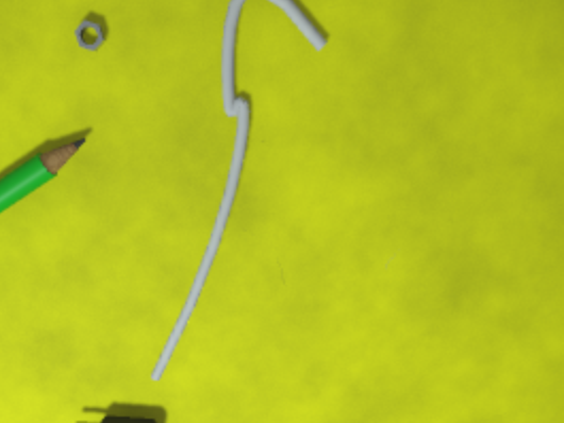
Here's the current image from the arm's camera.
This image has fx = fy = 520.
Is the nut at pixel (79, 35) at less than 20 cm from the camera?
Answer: No
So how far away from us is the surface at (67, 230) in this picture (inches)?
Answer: Approximately 11.8 in
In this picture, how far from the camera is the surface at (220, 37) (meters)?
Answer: Approximately 0.290 m
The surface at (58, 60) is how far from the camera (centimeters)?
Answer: Approximately 28.1 cm
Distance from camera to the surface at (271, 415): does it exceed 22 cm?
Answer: Yes
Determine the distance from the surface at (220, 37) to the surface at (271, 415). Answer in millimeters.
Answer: Approximately 239 mm
